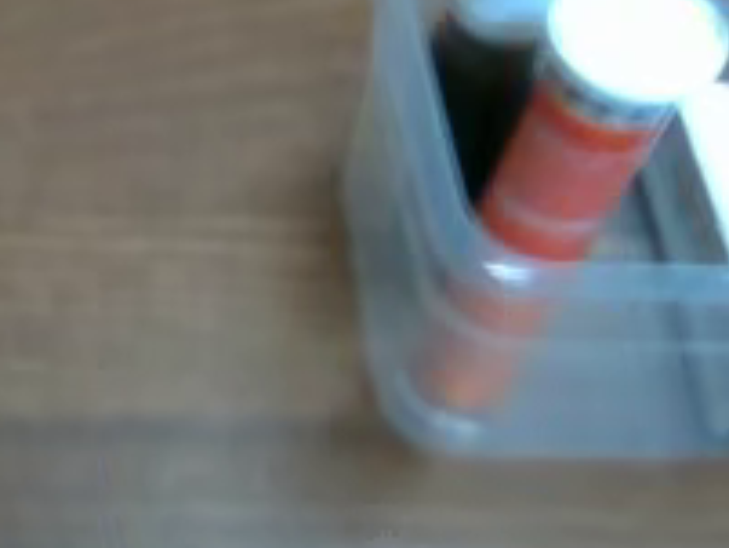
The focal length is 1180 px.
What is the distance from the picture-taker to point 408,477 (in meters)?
0.337

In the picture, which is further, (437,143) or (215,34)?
(215,34)

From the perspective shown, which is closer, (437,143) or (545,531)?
(437,143)

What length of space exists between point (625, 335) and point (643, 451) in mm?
79

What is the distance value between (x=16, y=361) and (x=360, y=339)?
0.102 metres

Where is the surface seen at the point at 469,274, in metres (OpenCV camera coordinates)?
(0.021, 0.000, 0.259)

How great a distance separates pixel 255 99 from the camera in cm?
41.0

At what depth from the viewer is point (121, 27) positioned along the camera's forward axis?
418 millimetres

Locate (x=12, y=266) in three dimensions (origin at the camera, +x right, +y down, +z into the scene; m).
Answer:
(-0.107, -0.002, 0.347)

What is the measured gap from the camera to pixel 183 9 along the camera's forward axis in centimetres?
43.0

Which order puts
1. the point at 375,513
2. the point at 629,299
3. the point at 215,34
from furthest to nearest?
the point at 215,34, the point at 375,513, the point at 629,299

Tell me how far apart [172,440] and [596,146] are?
0.461 feet

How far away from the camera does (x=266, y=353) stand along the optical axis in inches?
13.77

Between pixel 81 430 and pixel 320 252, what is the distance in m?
0.098

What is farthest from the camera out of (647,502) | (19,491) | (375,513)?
(647,502)

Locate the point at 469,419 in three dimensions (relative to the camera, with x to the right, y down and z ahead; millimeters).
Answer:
(26, 39, 326)

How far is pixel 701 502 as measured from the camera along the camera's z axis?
0.354 m

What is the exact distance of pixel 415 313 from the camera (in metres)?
0.309

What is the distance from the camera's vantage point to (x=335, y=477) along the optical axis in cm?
33.1

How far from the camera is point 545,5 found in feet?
0.986

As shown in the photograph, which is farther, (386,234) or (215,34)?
(215,34)

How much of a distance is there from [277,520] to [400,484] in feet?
0.122

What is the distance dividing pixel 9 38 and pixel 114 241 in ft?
0.318
